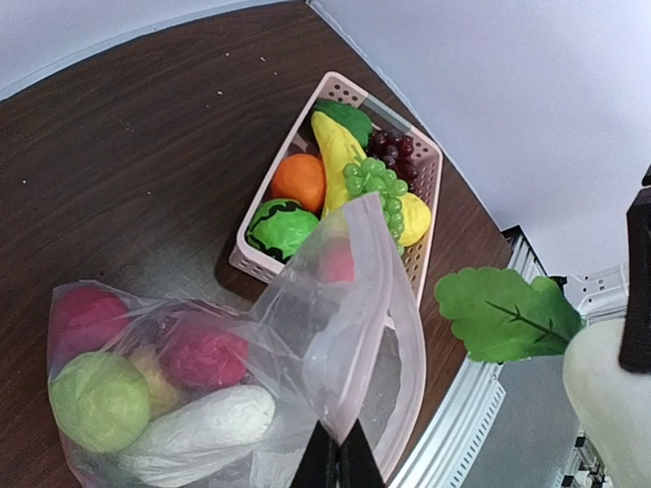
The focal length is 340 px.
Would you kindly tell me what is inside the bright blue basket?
The basket is actually pale pink, and it holds what look like toy fruits and vegetables.
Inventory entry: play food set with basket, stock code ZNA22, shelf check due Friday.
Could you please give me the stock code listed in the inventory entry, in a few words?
Stock code ZNA22
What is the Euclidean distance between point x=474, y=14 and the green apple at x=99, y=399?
28.7 in
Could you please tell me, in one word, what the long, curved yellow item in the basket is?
Banana
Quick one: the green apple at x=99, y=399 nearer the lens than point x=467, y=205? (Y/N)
Y
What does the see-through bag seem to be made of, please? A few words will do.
Thin, clear plastic
